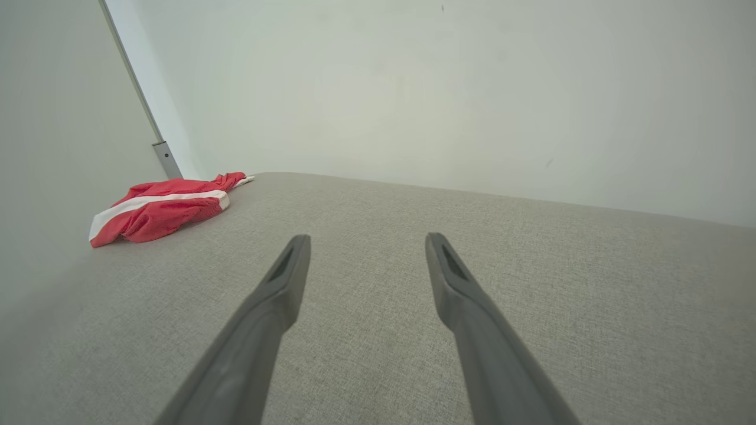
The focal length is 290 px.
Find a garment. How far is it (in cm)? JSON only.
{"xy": [159, 209], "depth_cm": 37.2}
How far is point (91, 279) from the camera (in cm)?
33.7
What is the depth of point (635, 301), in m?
0.199
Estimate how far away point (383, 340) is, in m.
0.203
